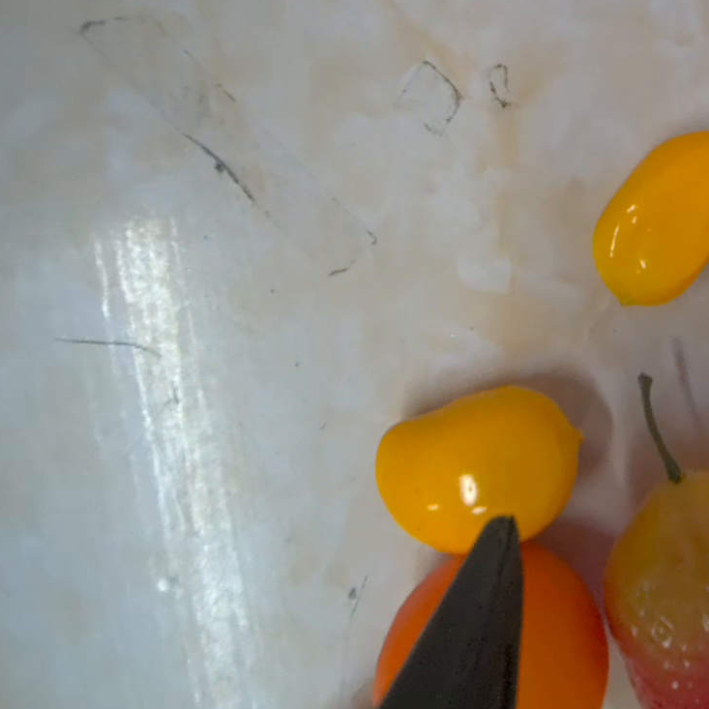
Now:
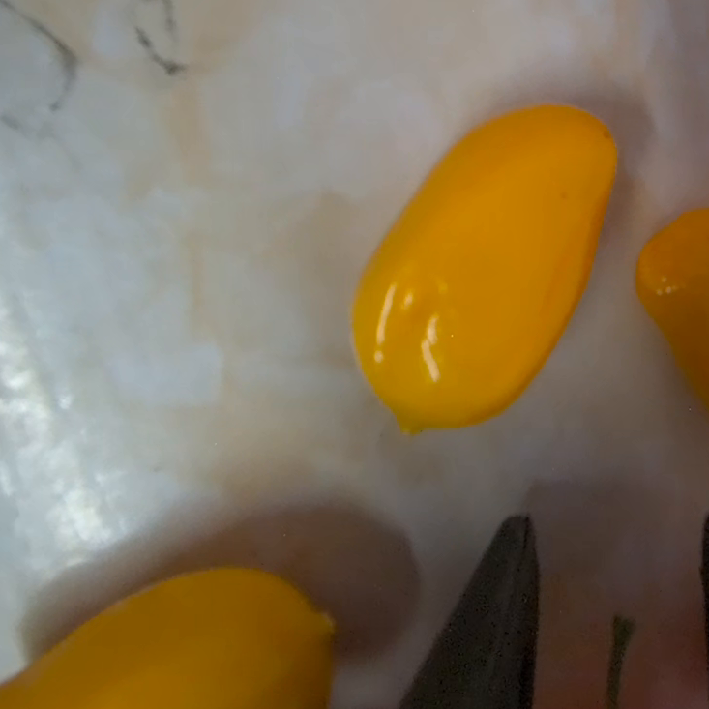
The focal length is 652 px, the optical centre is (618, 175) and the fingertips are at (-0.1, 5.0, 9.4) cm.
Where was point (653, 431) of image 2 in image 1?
out of view
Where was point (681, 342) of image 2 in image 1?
out of view
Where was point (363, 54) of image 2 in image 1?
[599, 102]
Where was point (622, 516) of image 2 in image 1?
out of view
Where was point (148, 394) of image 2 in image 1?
[472, 283]
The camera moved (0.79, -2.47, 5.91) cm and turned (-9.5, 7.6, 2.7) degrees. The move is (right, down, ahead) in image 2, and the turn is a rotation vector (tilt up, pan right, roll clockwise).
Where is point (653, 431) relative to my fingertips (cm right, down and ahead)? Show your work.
Same point in image 1: out of view, so can't triangulate
Estimated depth ~ 10.3 cm
Right of the camera ~ 0.6 cm
Down from the camera ~ 3.8 cm
Offset = (right, down, depth) - fingertips = (0.6, 3.8, 10.3) - (-0.1, 5.0, 9.4) = (0.7, -1.2, 0.9) cm
Between the fingers? maybe
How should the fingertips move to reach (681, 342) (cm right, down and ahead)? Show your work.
Same point in image 1: out of view, so can't triangulate
Estimated depth ~ 8.7 cm
Right of the camera = (x - centre x) * depth / focal length = (681 - 618) * 8.7 / 652 = 0.8 cm
Down from the camera = (y - centre y) * depth / focal length = (342 - 175) * 8.7 / 652 = 2.2 cm
Offset = (right, down, depth) - fingertips = (0.8, 2.2, 8.7) - (-0.1, 5.0, 9.4) = (0.9, -2.8, -0.7) cm
Between the fingers? no
